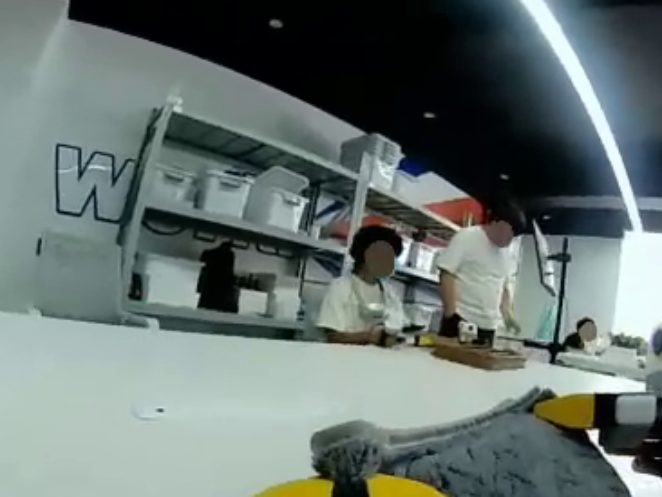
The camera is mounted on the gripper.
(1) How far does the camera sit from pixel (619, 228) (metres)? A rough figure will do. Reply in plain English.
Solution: 4.5 m or so.
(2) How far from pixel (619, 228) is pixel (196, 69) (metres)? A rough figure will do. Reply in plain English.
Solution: Somewhere around 5.7 m.
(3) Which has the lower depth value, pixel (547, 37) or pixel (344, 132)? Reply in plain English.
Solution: Should be pixel (547, 37).
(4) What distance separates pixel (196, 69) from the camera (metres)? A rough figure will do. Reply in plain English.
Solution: It's about 2.6 m away.
